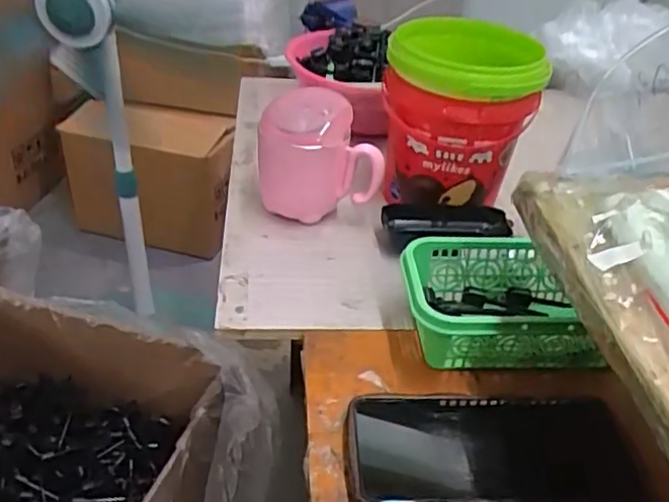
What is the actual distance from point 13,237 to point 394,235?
0.75 m

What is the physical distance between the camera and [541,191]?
0.38 m

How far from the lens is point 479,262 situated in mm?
475

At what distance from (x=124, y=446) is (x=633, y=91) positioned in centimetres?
73.2

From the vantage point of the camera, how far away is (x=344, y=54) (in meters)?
0.72

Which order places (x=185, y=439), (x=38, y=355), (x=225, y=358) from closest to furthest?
(x=185, y=439), (x=225, y=358), (x=38, y=355)

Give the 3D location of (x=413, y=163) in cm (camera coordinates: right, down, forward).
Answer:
(6.8, -7.6, 54.9)

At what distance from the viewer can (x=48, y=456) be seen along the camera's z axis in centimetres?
80.2

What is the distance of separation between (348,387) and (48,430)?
0.59 meters

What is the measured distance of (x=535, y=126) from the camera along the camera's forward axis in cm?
81.1

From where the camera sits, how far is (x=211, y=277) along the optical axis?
5.553 feet

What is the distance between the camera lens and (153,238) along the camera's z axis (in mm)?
1722

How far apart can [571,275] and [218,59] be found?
1.06 m

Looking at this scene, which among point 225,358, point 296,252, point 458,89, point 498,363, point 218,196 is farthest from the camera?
point 218,196

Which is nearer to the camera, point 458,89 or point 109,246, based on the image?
point 458,89

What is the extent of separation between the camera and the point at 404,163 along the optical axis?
55.4cm

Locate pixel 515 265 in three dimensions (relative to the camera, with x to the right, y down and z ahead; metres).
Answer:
(0.136, 0.011, 0.477)

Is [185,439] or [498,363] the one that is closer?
[498,363]

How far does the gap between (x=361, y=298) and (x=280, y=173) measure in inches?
5.56

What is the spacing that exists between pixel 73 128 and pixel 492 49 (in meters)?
1.31

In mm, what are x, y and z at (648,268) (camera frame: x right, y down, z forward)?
(147, 8, 298)

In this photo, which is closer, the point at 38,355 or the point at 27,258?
the point at 38,355

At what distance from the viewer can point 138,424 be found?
87.8 cm
